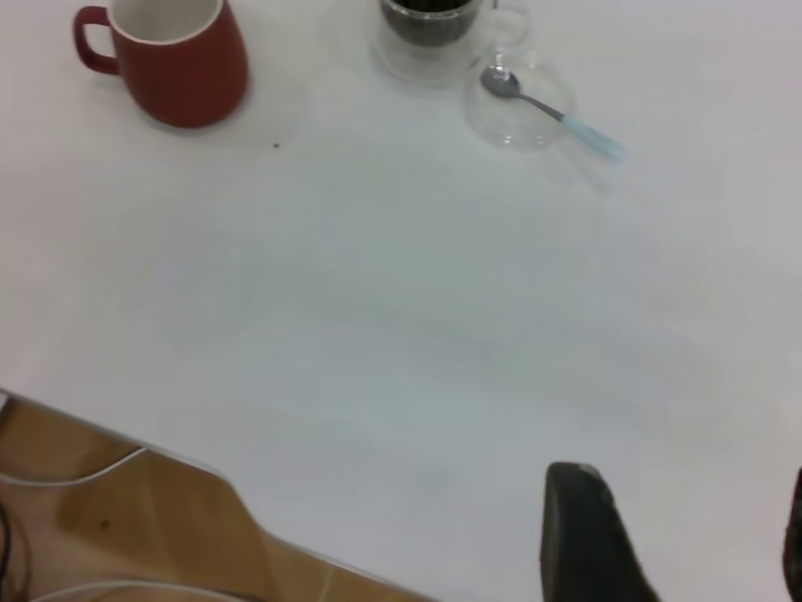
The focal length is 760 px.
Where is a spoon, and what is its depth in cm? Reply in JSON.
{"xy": [499, 80], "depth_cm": 60.2}
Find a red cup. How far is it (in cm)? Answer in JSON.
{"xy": [182, 62], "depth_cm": 52.0}
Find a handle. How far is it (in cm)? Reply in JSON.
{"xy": [594, 138], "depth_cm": 58.2}
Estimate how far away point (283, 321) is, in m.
0.512
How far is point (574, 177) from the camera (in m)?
0.567
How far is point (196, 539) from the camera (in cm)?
120.5
